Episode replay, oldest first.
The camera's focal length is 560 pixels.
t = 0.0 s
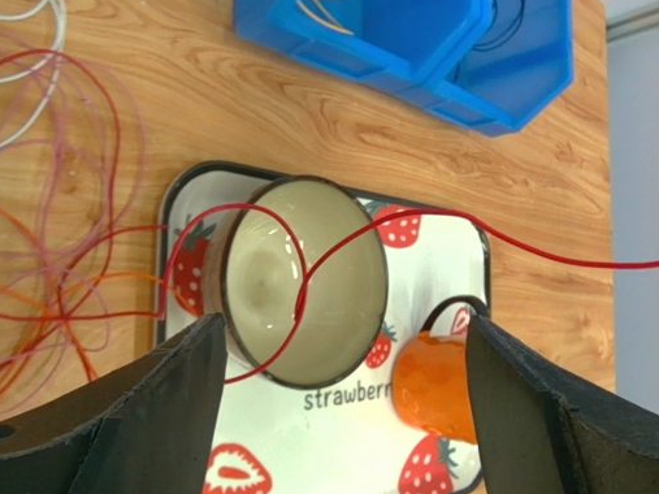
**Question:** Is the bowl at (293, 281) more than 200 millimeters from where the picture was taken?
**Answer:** Yes.

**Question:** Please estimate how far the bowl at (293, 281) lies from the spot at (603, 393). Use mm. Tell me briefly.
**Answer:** 310 millimeters or so.

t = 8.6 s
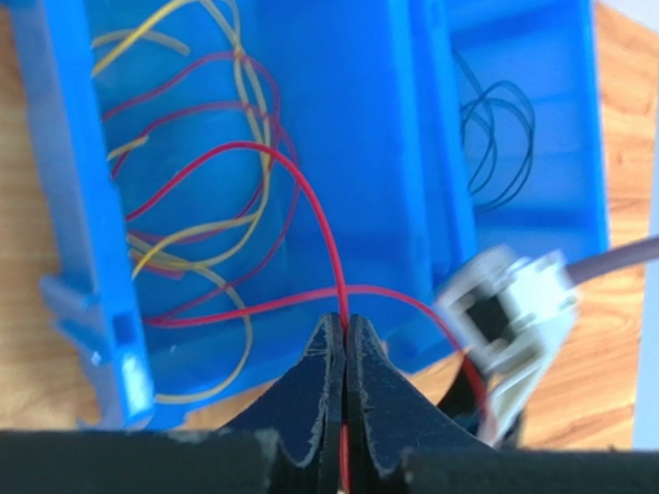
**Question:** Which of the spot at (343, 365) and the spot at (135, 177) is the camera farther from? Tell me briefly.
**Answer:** The spot at (135, 177) lies farther out.

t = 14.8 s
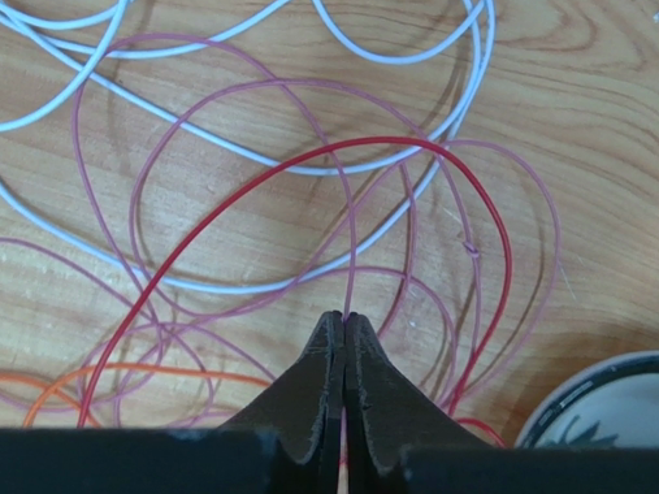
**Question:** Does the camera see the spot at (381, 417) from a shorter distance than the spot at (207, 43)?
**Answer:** Yes.

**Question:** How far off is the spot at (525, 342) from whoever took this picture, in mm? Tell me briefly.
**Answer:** Roughly 191 millimeters from the viewpoint.

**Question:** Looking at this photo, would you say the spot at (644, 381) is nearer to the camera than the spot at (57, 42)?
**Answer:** No.

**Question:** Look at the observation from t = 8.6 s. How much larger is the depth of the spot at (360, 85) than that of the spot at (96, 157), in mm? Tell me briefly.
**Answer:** by 93 millimeters

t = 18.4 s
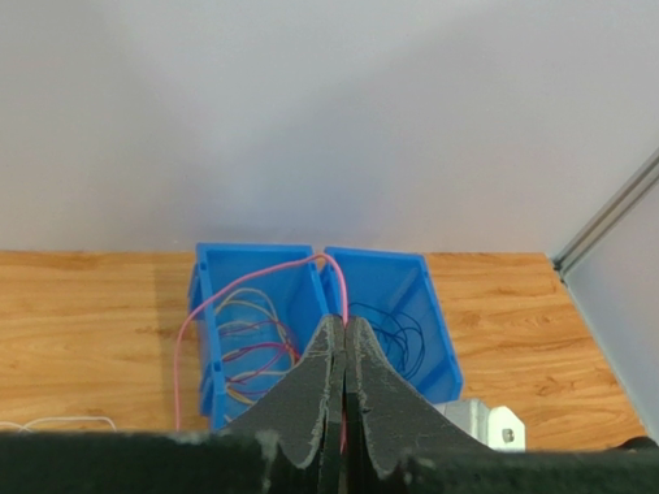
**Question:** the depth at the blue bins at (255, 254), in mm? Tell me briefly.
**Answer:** Roughly 725 millimeters.

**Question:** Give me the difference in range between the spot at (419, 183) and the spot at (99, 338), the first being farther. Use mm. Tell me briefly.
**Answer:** 139 millimeters more distance.

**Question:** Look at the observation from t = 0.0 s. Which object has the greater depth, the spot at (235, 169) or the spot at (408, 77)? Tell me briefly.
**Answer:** The spot at (408, 77), I'd say.

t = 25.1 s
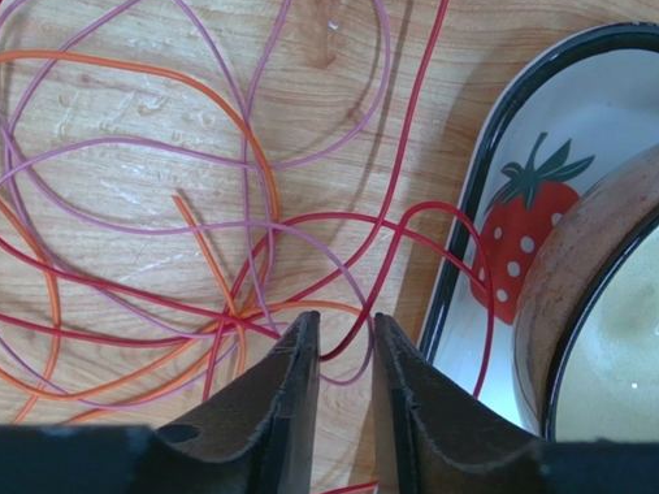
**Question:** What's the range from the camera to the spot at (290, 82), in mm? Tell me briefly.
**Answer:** Roughly 164 millimeters.

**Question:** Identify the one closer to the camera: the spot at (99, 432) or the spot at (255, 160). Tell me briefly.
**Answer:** The nearer one is the spot at (99, 432).

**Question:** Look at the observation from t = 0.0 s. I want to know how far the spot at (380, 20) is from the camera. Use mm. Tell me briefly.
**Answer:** Maybe 469 millimeters.

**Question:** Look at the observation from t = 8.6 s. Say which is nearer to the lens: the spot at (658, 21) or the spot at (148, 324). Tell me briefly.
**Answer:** The spot at (148, 324), by the look of it.

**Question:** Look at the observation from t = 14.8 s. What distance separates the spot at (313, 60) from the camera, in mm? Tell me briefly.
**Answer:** The camera is 161 millimeters from the spot at (313, 60).

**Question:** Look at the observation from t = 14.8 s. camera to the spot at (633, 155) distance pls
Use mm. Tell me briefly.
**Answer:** 176 millimeters, roughly.

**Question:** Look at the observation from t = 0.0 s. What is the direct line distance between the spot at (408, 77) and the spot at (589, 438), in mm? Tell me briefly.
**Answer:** It comes to 401 millimeters.

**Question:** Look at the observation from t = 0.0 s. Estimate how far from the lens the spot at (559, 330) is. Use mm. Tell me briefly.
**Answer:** Roughly 700 millimeters from the viewpoint.

